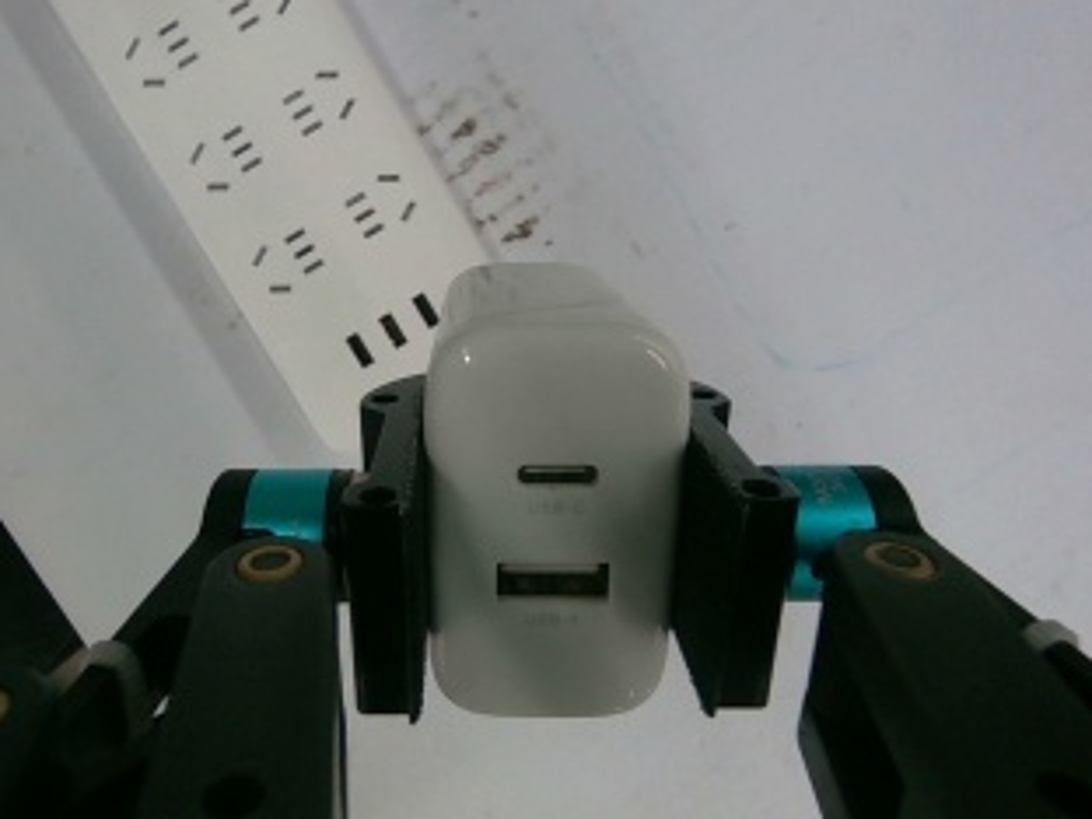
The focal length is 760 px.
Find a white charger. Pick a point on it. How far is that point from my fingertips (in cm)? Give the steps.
Where the fingertips would meet: at (517, 442), depth: about 11.2 cm
White charger: at (558, 386), depth: about 8.6 cm
Ahead = object depth - fingertip depth = 8.6 - 11.2 = -2.6 cm
Right of the fingertips: about 0.3 cm
Down from the fingertips: about -0.8 cm
Distance = sqrt(ahead^2 + right^2 + down^2) = sqrt((-2.6)^2 + 0.3^2 + (-0.8)^2) = 2.7 cm
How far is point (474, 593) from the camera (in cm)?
9.4
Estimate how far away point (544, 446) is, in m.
0.088
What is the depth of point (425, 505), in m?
0.092
